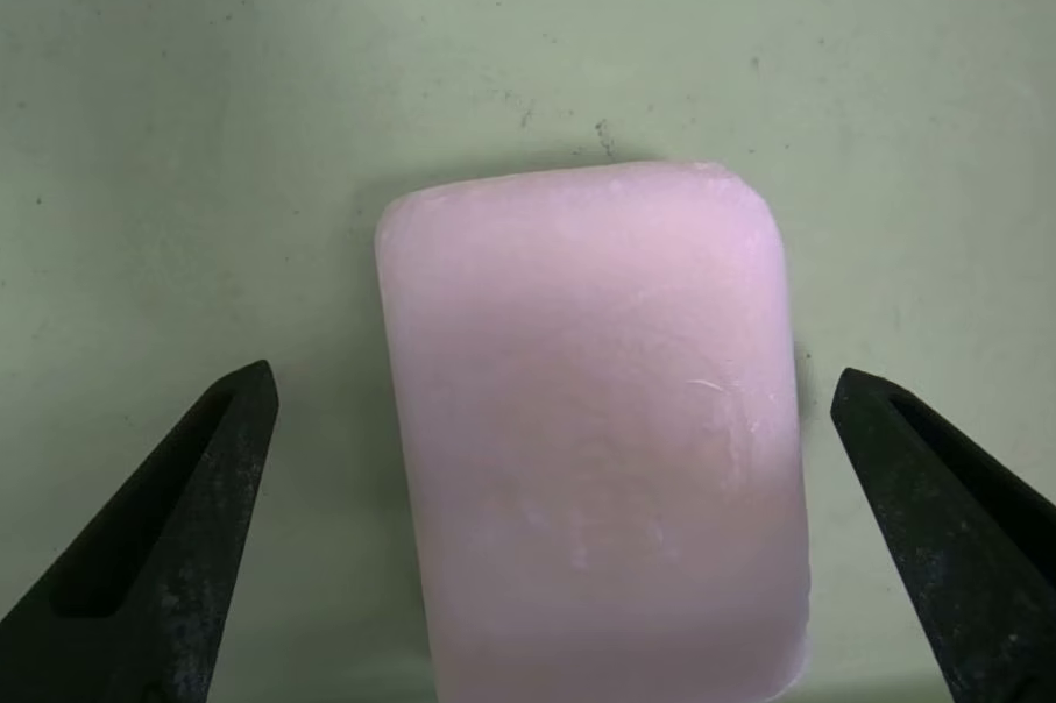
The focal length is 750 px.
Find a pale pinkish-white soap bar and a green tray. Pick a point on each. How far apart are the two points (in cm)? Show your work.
Pale pinkish-white soap bar: at (586, 311), depth ≈ 10.6 cm
Green tray: at (79, 175), depth ≈ 12.4 cm
Gap in the image plane ≈ 8.6 cm
Depth gap = 12.4 - 10.6 = 1.8 cm
Distance = √(gap in the image plane² + depth gap²) = √(8.6² + 1.8²) = 8.8 cm
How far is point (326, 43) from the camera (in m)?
0.12
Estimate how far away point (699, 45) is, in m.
0.13
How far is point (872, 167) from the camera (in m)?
0.14
